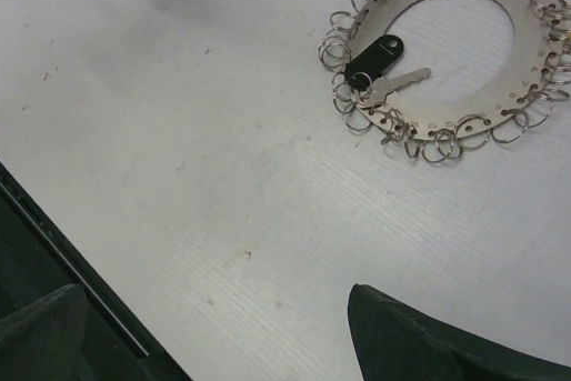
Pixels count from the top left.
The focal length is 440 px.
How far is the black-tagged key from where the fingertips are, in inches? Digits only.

9.9

